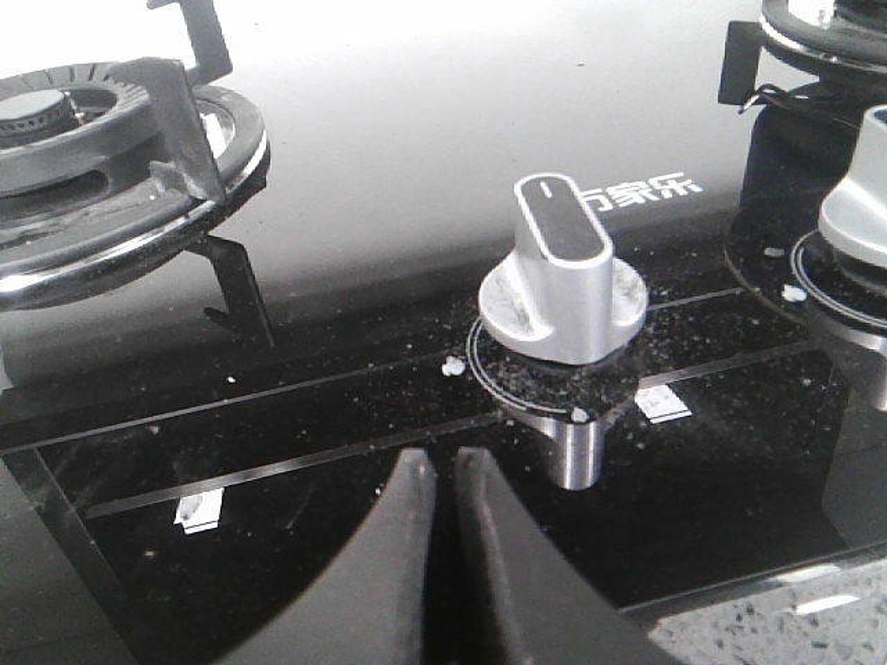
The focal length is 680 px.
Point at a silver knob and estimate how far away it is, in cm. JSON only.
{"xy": [564, 304], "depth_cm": 16.0}
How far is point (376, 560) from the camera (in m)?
0.08
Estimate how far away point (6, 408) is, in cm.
19.8
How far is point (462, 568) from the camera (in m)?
0.09
